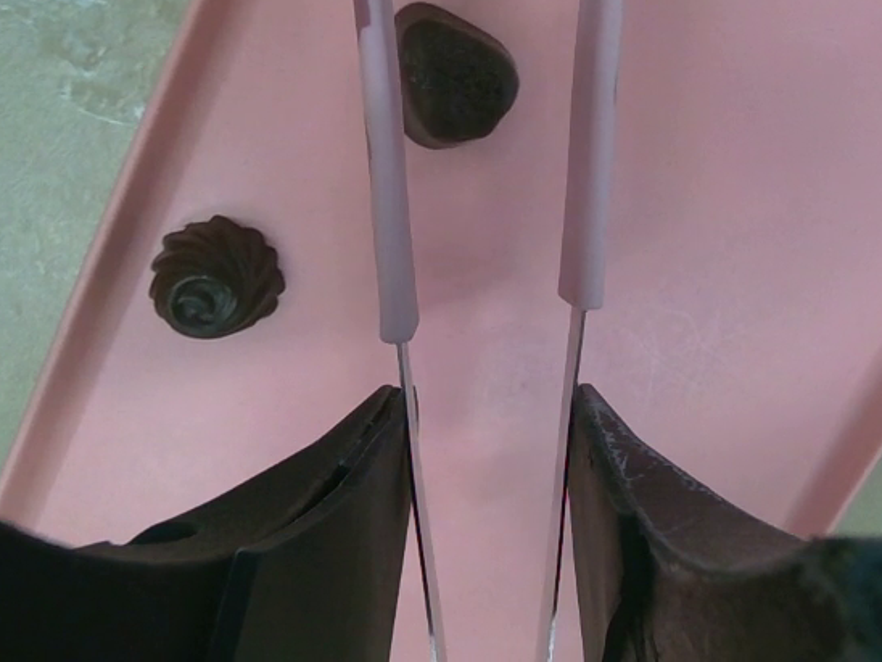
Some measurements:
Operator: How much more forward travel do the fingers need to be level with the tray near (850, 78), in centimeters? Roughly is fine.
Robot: 9 cm in the pointing direction.
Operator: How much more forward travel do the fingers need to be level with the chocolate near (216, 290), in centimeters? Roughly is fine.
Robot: 2 cm in the pointing direction.
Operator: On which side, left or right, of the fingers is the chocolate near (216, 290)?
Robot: Going by the photo, left.
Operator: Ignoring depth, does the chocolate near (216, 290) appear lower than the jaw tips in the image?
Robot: No.
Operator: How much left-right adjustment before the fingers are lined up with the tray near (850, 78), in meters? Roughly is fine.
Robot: Roughly 0.10 m to the right.
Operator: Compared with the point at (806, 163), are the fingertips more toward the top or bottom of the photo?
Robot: The fingertips are nearer the bottom of the photo than the point at (806, 163).
